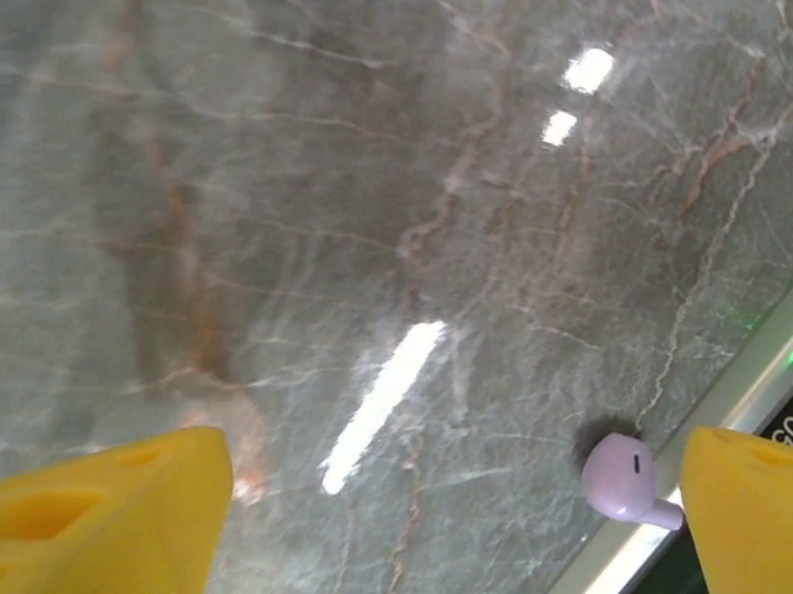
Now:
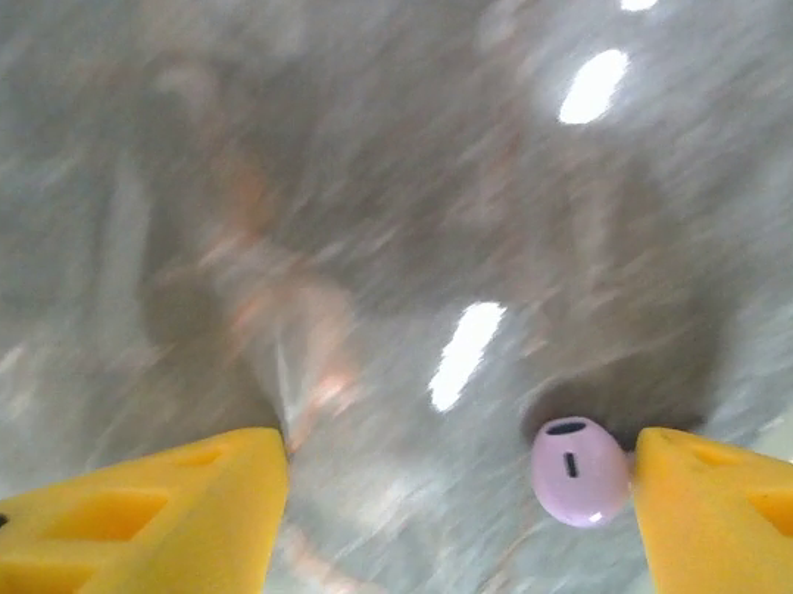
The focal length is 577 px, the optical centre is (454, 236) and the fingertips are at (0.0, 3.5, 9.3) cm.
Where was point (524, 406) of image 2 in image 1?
[403, 506]
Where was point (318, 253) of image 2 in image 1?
[253, 384]
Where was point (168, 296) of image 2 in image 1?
[118, 409]
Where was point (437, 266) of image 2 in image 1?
[350, 397]
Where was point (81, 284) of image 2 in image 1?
[48, 394]
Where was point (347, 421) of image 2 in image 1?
[253, 514]
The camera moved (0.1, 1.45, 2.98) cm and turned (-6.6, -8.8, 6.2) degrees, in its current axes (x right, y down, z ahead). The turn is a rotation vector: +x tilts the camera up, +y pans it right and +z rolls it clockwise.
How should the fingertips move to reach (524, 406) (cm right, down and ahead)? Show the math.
In image 1: (403, 506)
Lens distortion: small, but there's too little parallax to triangulate reliably
Depth by eye: about 9.3 cm
Right of the camera = (x - centre x) * depth / focal length = (524 - 454) * 9.3 / 577 = 1.1 cm
Down from the camera = (y - centre y) * depth / focal length = (406 - 236) * 9.3 / 577 = 2.7 cm
From the fingertips = (right, down, depth) - fingertips = (1.1, 2.7, 9.3) - (0.0, 3.5, 9.3) = (1.1, -0.8, 0.0) cm
Would closing now pinch that exact spot? yes
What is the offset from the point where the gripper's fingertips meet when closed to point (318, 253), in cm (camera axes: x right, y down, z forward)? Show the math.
In image 1: (253, 384)
Lens distortion: small
With the camera's turn undone = (253, 384) rotated by (6.6, 8.8, -6.2) degrees = (364, 326)
Parallax in y = 326 - 253 = 73 px
Pixels from centre = 326 - 236 = 90 px
Depth = (focal length * move down - pixels from centre * move ahead) / parallax = (577 * 1.45 - 90 * 2.98) / 73 = (836.65 - 268.2) / 73 = 568.45 / 73 = 7.8 cm
Right of the camera = (x - centre x) * depth / focal length = (318 - 454) * 7.8 / 577 = -1.8 cm
Down from the camera = (y - centre y) * depth / focal length = (253 - 236) * 7.8 / 577 = 0.2 cm
From the fingertips = (right, down, depth) - fingertips = (-1.8, 0.2, 7.8) - (0.0, 3.5, 9.3) = (-1.8, -3.3, -1.5) cm
Would closing now pinch that exact spot? no
